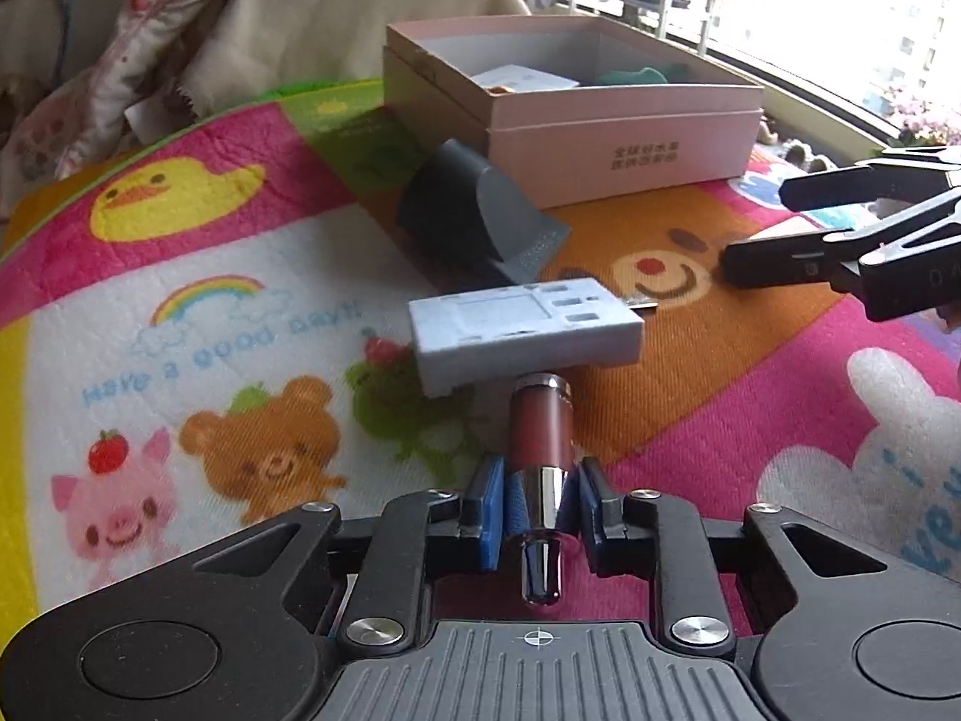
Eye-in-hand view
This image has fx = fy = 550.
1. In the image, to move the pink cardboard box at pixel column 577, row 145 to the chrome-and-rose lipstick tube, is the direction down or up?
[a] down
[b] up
[a] down
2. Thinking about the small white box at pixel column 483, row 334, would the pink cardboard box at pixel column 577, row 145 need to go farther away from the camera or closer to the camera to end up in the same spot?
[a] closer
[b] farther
[a] closer
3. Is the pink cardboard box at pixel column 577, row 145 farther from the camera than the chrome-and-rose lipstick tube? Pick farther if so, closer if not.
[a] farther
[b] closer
[a] farther
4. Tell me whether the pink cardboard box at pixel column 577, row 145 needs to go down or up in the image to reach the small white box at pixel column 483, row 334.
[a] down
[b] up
[a] down
